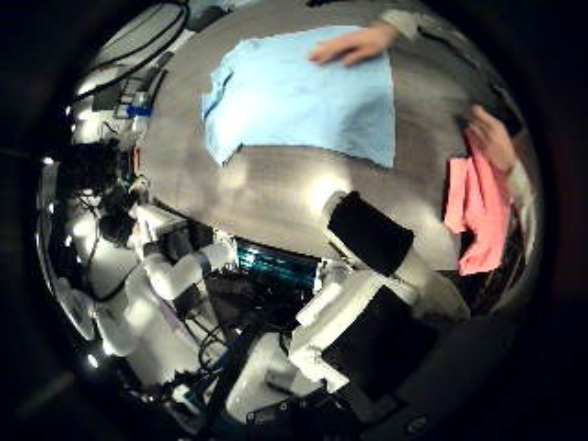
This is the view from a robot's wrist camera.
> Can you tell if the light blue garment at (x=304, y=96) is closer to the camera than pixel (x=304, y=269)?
yes
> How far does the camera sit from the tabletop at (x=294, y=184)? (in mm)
303 millimeters
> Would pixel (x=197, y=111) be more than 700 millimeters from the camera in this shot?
no
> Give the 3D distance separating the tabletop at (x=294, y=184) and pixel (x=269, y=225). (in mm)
123 millimeters
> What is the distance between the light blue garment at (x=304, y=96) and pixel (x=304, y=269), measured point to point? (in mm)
482 millimeters
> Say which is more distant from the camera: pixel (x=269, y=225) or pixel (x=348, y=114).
pixel (x=269, y=225)
